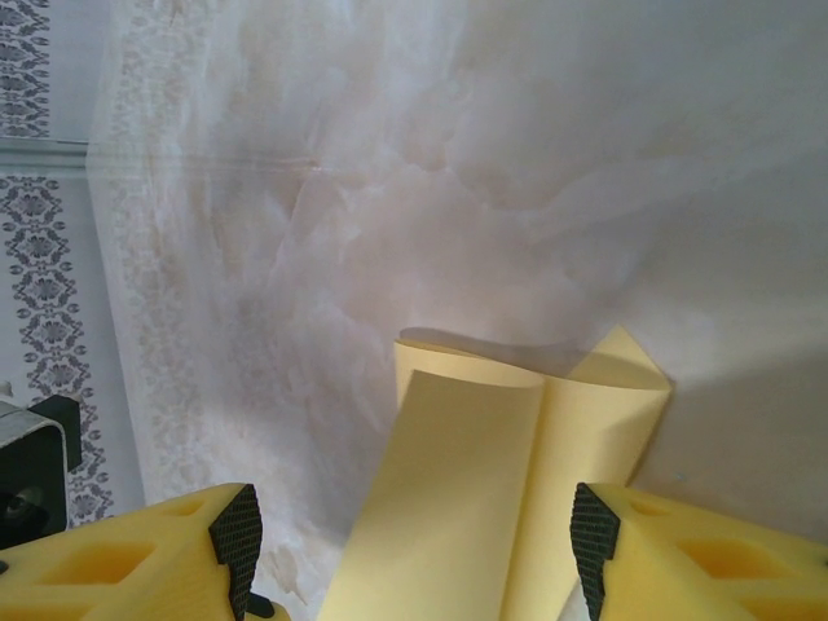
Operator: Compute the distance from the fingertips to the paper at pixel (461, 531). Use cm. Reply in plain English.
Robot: The Euclidean distance from the gripper fingertips to the paper at pixel (461, 531) is 3.7 cm.
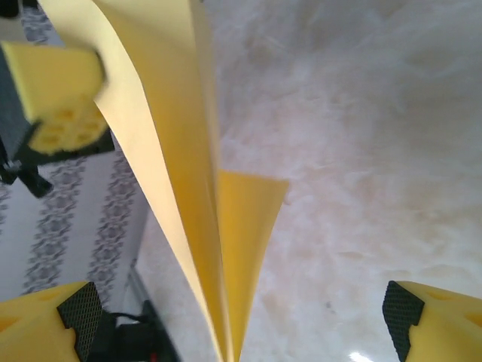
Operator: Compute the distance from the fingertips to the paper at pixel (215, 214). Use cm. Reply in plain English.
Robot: The Euclidean distance from the gripper fingertips to the paper at pixel (215, 214) is 4.0 cm.
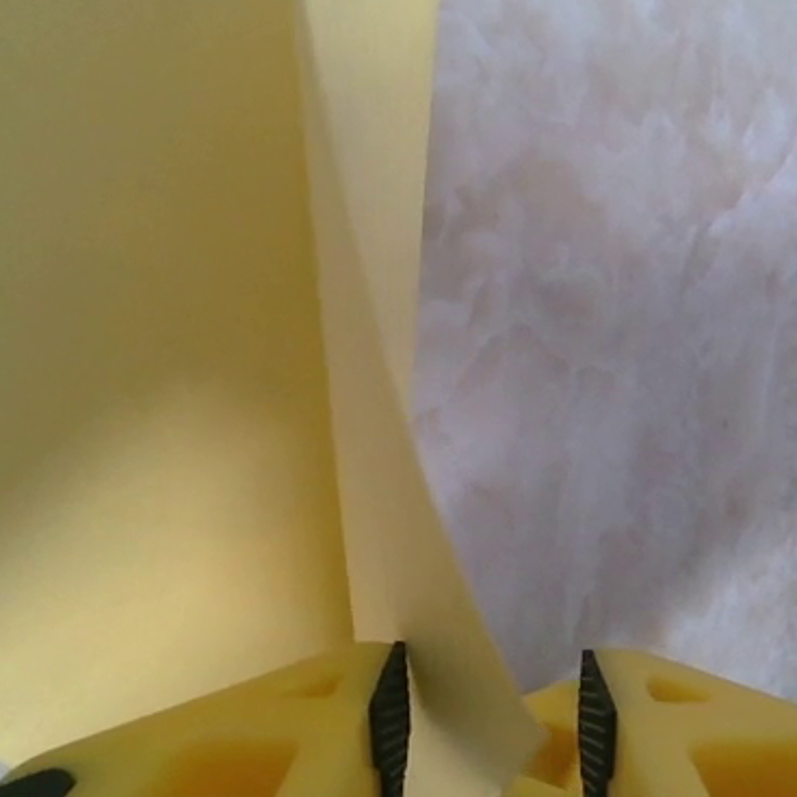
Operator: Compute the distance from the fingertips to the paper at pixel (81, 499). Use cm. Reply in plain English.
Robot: The Euclidean distance from the gripper fingertips to the paper at pixel (81, 499) is 6.4 cm.
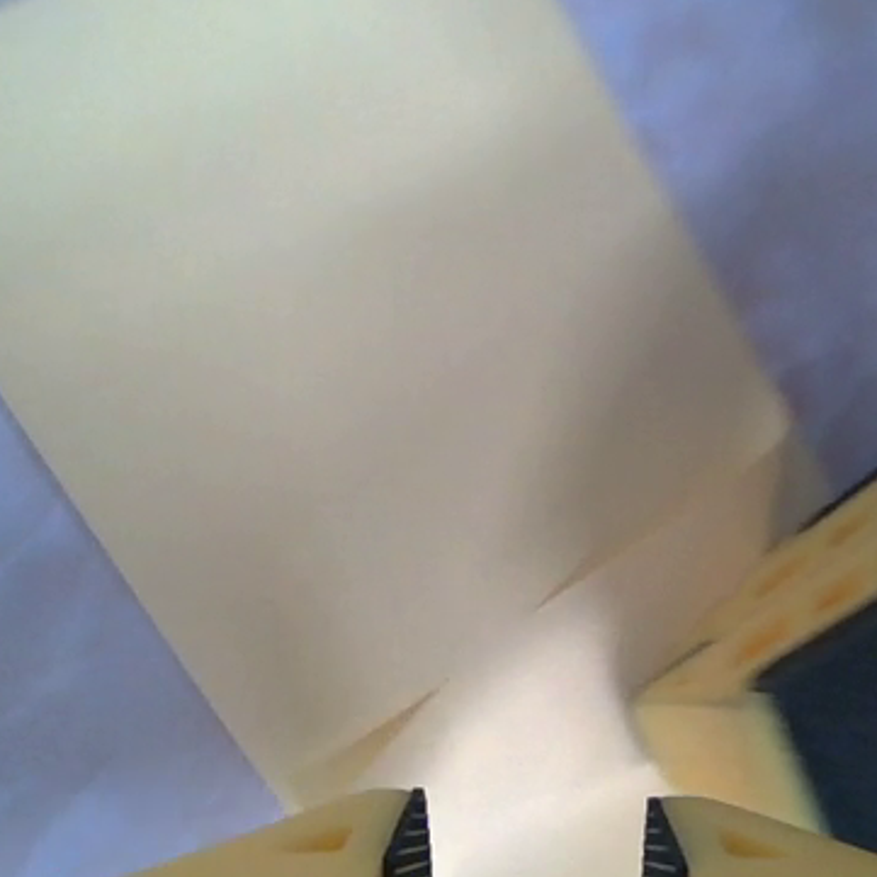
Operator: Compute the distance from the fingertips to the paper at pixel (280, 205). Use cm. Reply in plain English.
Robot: The Euclidean distance from the gripper fingertips to the paper at pixel (280, 205) is 9.1 cm.
